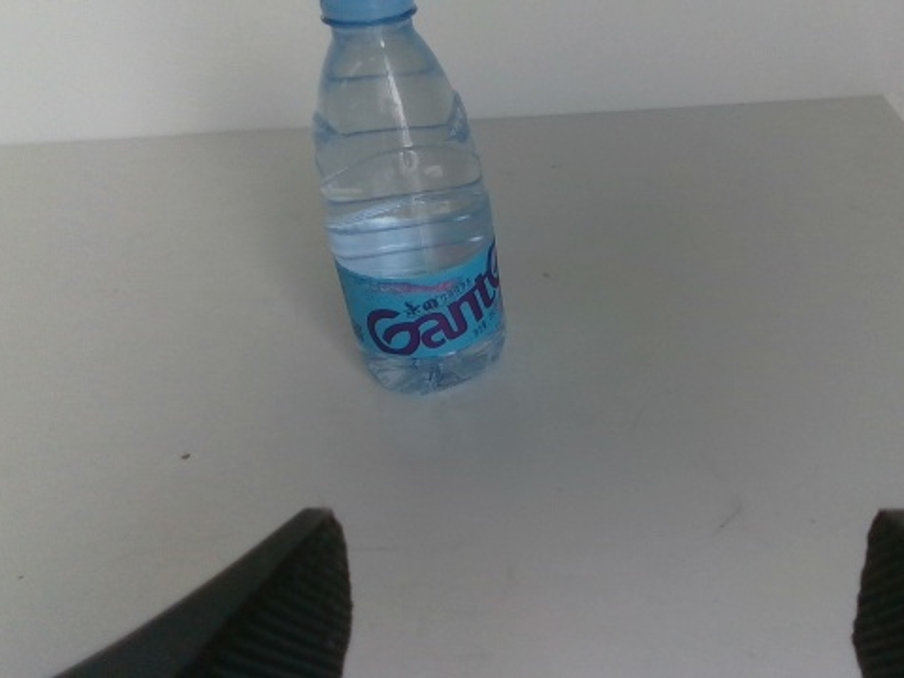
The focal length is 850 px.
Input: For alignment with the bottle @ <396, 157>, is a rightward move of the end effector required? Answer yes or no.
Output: No
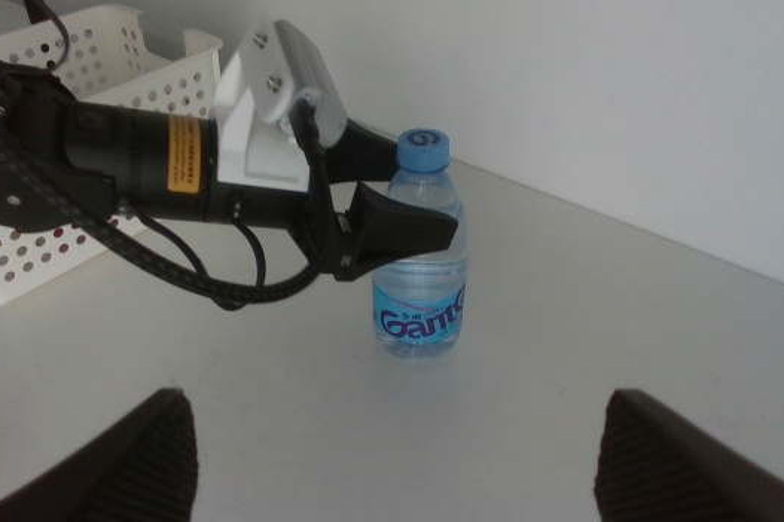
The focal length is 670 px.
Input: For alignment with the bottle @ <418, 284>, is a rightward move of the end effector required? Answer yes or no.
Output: Yes
